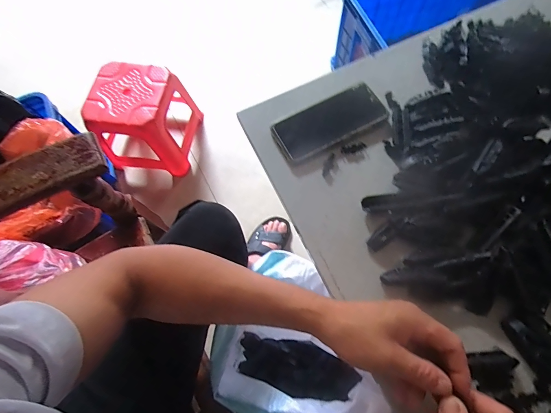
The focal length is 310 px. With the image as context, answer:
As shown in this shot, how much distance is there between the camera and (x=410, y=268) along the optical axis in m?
0.373

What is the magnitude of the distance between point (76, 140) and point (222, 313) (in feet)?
1.288

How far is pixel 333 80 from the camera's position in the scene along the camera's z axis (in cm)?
48.0

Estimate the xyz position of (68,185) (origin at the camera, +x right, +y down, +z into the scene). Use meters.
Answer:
(-0.338, -0.034, 0.506)

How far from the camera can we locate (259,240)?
0.906m

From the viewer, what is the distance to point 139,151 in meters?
1.104

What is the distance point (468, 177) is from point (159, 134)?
80.7 cm

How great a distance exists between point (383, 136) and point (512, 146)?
0.165 m

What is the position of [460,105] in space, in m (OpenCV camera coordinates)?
(0.266, -0.145, 0.447)

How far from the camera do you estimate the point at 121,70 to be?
913mm

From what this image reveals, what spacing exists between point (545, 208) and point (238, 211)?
0.777 meters

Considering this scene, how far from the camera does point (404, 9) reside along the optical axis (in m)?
1.059

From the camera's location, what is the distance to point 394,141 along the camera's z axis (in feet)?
1.435

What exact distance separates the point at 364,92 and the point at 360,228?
8.21 inches

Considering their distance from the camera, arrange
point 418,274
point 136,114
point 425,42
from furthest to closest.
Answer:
1. point 136,114
2. point 425,42
3. point 418,274

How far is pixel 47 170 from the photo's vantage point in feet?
1.618

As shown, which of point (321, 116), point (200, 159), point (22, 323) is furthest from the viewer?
point (200, 159)

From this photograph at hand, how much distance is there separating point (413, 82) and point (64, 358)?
54.2 cm

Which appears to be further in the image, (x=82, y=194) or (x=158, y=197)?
(x=158, y=197)

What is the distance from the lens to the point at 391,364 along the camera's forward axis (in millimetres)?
272

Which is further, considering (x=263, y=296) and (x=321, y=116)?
(x=321, y=116)

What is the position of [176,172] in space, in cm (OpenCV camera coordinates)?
(-33.4, -11.5, 104.9)

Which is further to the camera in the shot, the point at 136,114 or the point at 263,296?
the point at 136,114
